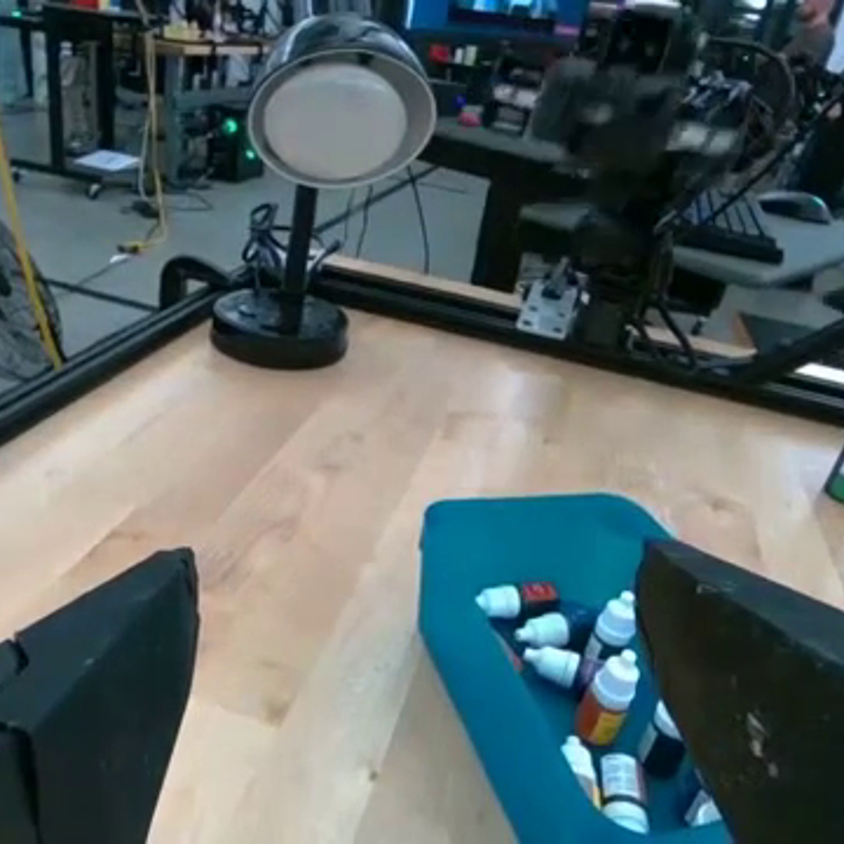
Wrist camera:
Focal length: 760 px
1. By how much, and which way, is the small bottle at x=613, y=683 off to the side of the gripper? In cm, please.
10.8 cm right
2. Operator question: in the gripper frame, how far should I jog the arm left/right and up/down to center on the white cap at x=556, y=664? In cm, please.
9.4 cm right / 17.8 cm down
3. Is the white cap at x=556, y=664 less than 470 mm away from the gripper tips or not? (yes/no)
yes
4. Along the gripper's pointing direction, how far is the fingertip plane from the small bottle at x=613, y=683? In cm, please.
17.8 cm
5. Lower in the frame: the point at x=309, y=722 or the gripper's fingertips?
the point at x=309, y=722
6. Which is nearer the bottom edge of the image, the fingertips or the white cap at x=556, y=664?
the white cap at x=556, y=664
